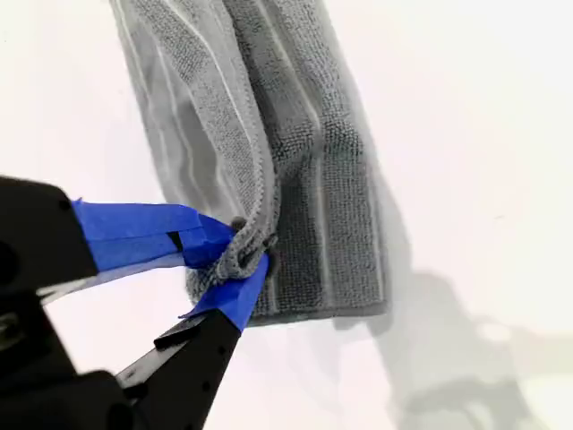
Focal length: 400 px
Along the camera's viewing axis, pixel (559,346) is 15.8 centimeters out.
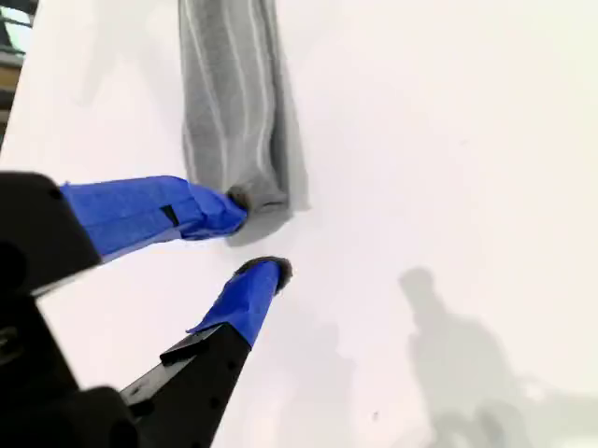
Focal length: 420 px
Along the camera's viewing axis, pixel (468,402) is 21.5 centimeters out.
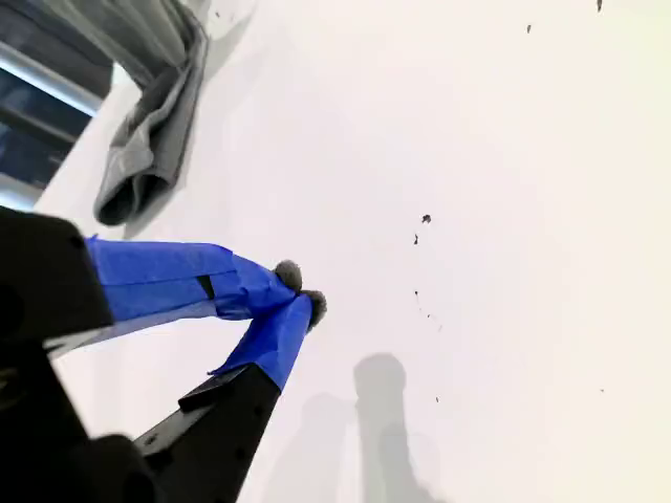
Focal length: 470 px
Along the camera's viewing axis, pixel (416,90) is 21.6 centimeters out.
